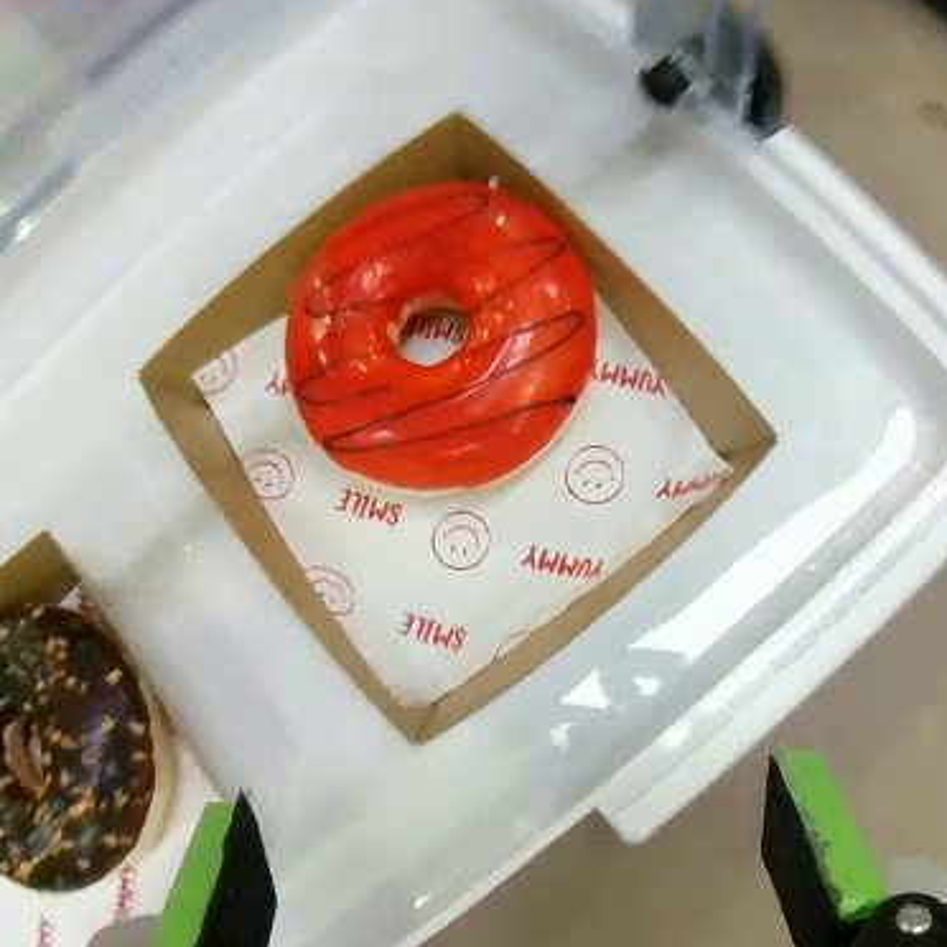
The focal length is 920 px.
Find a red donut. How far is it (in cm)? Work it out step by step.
Position in the image: (469, 248)
Edge pixels: (288, 334), (594, 334)
Size in pixels = 594 - 288 = 306 px
True size ≈ 8.7 cm
Distance = focal length * true size / size in pixels = 920 * 8.7 / 306 = 26.2 cm
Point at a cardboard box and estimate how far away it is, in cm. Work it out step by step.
Position in the image: (451, 151)
Edge pixels: (286, 234), (608, 605)
Size in pixels = sqrt((608 - 286)^2 + (605 - 234)^2) = 491 px
True size ≈ 14.7 cm
Distance = focal length * true size / size in pixels = 920 * 14.7 / 491 = 27.5 cm
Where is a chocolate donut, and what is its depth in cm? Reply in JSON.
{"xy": [44, 729], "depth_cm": 24.6}
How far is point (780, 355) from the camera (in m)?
0.269
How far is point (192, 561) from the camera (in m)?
0.289
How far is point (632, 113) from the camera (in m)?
0.289
